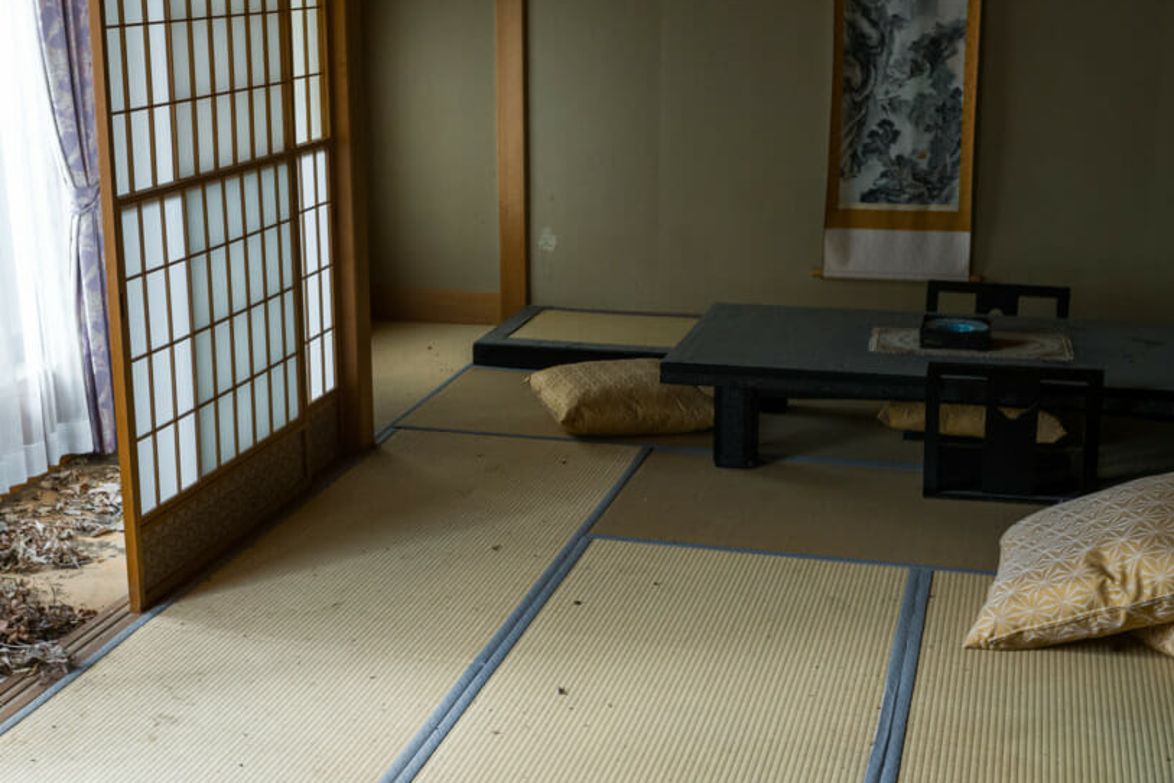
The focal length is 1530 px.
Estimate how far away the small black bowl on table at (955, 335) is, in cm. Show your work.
Edge pixels: (919, 330), (991, 334)
Physical size: about 25.4 cm
Size in the image = sqrt((991 - 919)^2 + (334 - 330)^2) = 72 px
Depth = focal length * physical size / size in the image = 1530 * 25.4 / 72 = 539.8 cm
